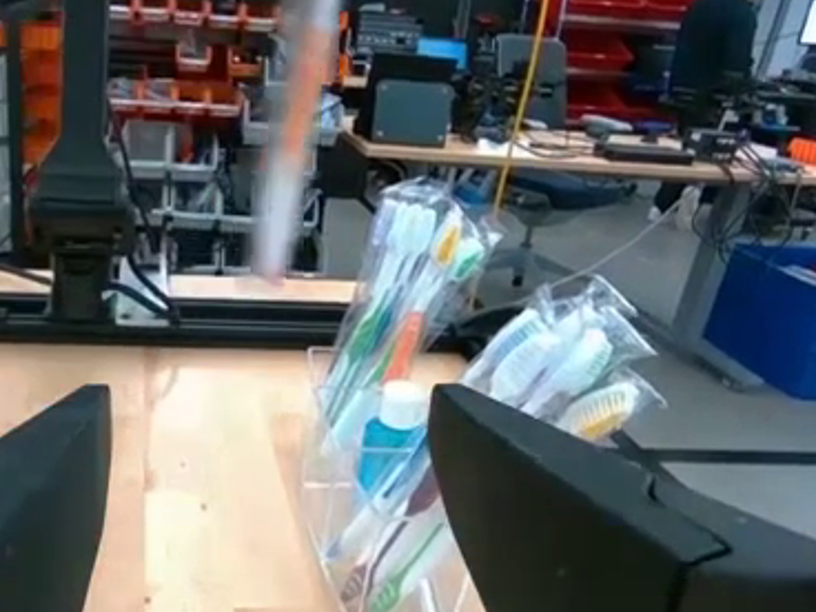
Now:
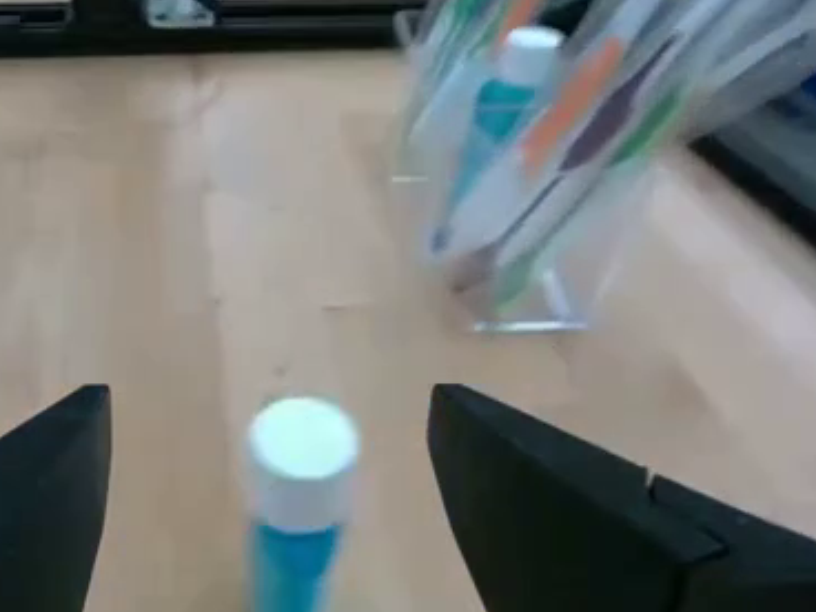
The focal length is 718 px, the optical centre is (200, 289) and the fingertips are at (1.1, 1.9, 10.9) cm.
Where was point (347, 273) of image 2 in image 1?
[258, 574]
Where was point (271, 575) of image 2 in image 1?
out of view
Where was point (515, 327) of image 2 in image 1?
out of view
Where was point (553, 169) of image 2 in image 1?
[400, 513]
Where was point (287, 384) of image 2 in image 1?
out of view
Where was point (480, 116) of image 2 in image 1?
[363, 450]
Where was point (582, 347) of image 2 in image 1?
out of view
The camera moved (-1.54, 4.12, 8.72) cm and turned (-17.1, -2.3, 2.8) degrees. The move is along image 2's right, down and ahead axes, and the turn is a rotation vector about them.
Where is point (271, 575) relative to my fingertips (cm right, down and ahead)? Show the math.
Match in image 1: out of view, so can't triangulate
Estimated depth ≈ 16.7 cm
Right of the camera = (x - centre x) * depth / focal length = (271 - 200) * 16.7 / 718 = 1.7 cm
Down from the camera = (y - centre y) * depth / focal length = (575 - 289) * 16.7 / 718 = 6.7 cm
Offset = (right, down, depth) - fingertips = (1.7, 6.7, 16.7) - (1.1, 1.9, 10.9) = (0.6, 4.8, 5.8) cm
Is that point where the fingertips would close? no
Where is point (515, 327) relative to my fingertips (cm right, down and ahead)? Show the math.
Match in image 1: out of view, so can't triangulate
Estimated depth ≈ 30.7 cm
Right of the camera = (x - centre x) * depth / focal length = (515 - 200) * 30.7 / 718 = 13.5 cm
Down from the camera = (y - centre y) * depth / focal length = (327 - 289) * 30.7 / 718 = 1.6 cm
Offset = (right, down, depth) - fingertips = (13.5, 1.6, 30.7) - (1.1, 1.9, 10.9) = (12.4, -0.3, 19.8) cm
Is that point where the fingertips would close? no
